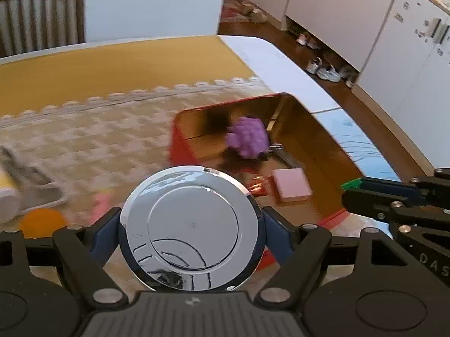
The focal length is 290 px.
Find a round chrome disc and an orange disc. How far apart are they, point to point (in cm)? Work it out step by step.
Round chrome disc: pixel (191, 229), depth: about 12.8 cm
Orange disc: pixel (42, 222), depth: about 21.8 cm
Gap in the image plane: about 13.3 cm
Depth gap = 21.8 - 12.8 = 9.0 cm
Distance = sqrt(gap in the image plane^2 + depth gap^2) = sqrt(13.3^2 + 9.0^2) = 16.1 cm
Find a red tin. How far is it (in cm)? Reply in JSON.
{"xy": [183, 145], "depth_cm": 29.0}
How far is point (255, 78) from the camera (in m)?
0.50
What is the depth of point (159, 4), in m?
1.16
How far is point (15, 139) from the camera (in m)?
0.33
